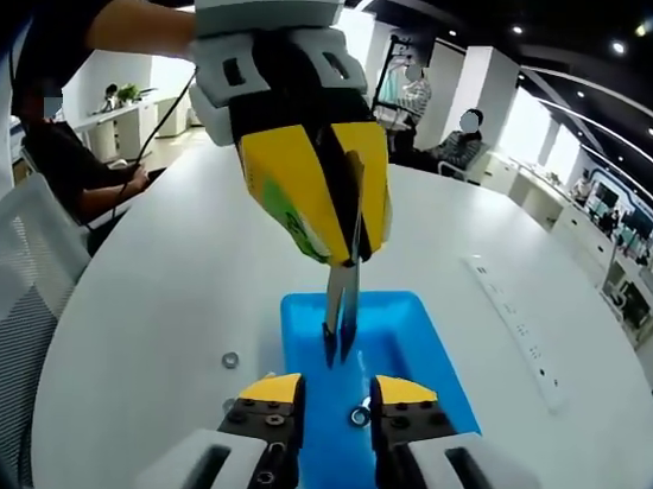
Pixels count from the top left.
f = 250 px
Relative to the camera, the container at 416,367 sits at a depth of 192 millimetres.
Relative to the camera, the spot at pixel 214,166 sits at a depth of 509 millimetres.
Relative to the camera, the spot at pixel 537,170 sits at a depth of 3542 millimetres.
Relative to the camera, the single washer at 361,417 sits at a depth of 161 millimetres.
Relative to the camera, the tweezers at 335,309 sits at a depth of 98 millimetres.
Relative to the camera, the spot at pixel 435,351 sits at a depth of 175 millimetres.
